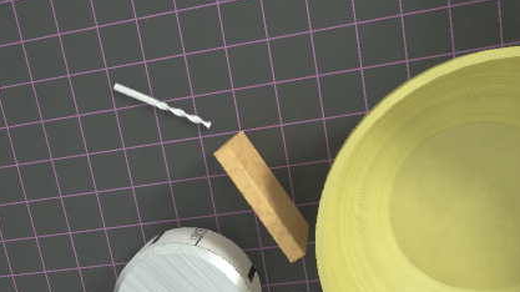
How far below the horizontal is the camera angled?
77°.

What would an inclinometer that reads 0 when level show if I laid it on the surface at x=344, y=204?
52°.

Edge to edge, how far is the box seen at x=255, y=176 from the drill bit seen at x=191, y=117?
1.4 cm.

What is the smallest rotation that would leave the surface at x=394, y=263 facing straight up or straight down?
32°.

